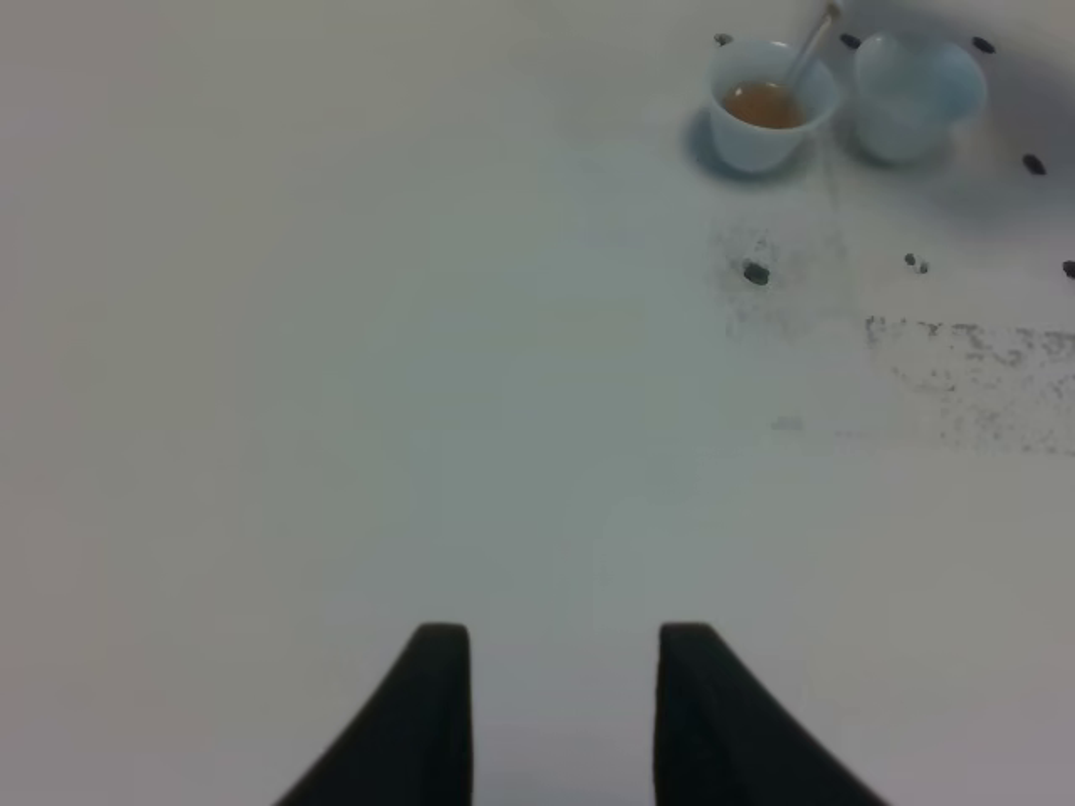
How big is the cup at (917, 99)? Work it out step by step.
Physical size ≈ 5.5 cm
Edges: (857, 99), (986, 99)
Size in the image = 986 − 857 = 129 px
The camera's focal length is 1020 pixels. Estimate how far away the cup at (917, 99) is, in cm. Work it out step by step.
Distance from the camera = focal length × physical size ÷ size in the image = 1020 × 5.5 ÷ 129 = 43.5 cm
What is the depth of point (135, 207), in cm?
43.5
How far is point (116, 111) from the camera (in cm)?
46.1
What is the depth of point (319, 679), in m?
0.341
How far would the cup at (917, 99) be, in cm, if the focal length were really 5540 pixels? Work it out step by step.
Distance from the camera = focal length × physical size ÷ size in the image = 5540 × 5.5 ÷ 129 = 236.2 cm
